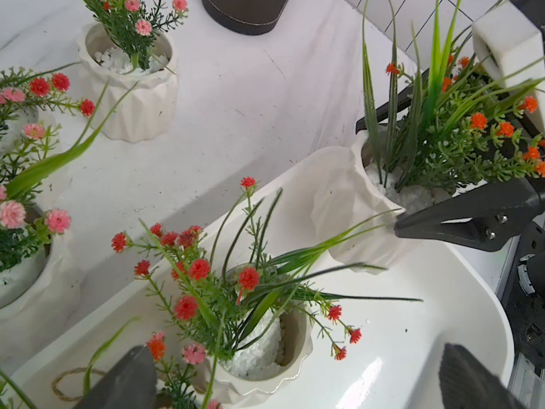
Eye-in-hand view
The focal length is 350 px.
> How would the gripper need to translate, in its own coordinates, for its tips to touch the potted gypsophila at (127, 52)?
Left 141 mm / up 33 mm / forward 249 mm.
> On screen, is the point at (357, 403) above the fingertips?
No.
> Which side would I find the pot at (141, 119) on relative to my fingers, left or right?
Left.
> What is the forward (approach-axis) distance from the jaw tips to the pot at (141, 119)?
253 mm.
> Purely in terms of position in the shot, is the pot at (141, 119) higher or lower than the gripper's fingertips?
Higher.
